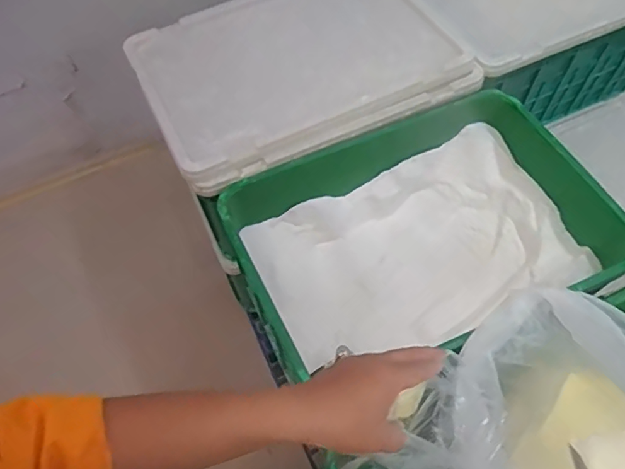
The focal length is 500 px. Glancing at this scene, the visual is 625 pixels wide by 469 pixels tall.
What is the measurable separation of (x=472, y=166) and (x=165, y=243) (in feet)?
4.804

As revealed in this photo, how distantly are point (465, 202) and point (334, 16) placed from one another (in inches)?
20.05

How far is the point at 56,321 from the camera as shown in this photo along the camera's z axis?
2028 millimetres

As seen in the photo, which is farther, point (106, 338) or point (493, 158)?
point (106, 338)

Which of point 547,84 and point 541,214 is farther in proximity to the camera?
point 547,84

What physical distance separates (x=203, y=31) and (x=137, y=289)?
1449mm

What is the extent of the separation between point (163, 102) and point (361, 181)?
453 millimetres

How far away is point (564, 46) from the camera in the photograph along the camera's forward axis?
40.47 inches

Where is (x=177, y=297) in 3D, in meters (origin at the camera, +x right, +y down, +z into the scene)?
(-0.609, 0.282, 2.216)

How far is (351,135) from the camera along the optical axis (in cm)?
92.3

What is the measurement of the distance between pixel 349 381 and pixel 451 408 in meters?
0.205

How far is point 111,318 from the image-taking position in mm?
2154

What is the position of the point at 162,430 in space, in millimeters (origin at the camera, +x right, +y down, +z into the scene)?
(-118, 155, 389)

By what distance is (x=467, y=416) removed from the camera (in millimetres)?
558

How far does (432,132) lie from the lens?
3.241ft

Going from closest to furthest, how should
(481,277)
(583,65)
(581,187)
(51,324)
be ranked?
(581,187) < (481,277) < (583,65) < (51,324)

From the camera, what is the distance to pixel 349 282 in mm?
1029

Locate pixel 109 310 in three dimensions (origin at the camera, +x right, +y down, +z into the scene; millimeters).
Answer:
(-893, 334, 2165)

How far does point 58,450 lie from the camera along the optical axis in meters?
0.362

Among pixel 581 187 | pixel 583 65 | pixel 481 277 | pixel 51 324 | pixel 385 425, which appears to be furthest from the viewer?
pixel 51 324

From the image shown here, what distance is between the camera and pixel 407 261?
1.041 metres

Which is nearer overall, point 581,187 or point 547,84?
point 581,187

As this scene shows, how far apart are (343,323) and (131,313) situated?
1.486 m
